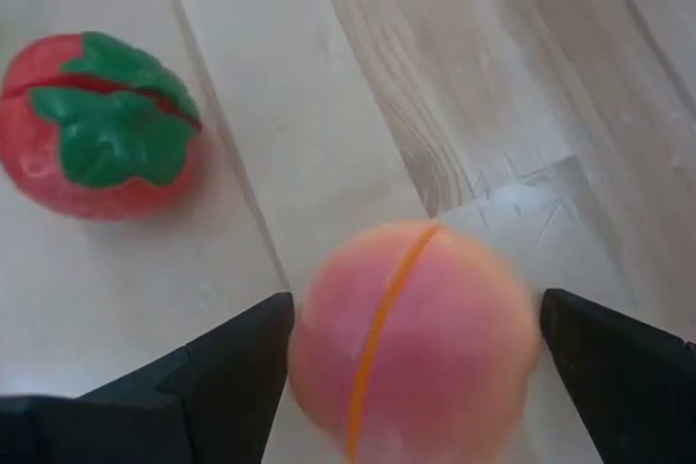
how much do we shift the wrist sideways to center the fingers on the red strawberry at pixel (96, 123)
left 7.2 cm

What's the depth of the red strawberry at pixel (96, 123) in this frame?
9.0 cm

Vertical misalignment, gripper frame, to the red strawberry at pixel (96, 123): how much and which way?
up 4.7 cm

